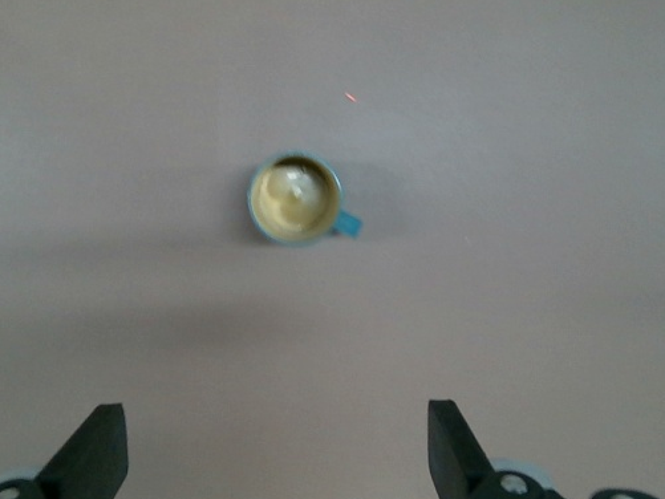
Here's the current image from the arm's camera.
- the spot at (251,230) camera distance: 0.54 m
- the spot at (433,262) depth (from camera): 0.55 m
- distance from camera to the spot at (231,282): 0.54 m
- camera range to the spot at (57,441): 0.54 m
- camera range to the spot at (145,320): 0.54 m
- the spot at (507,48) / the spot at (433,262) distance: 0.24 m
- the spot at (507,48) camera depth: 0.53 m
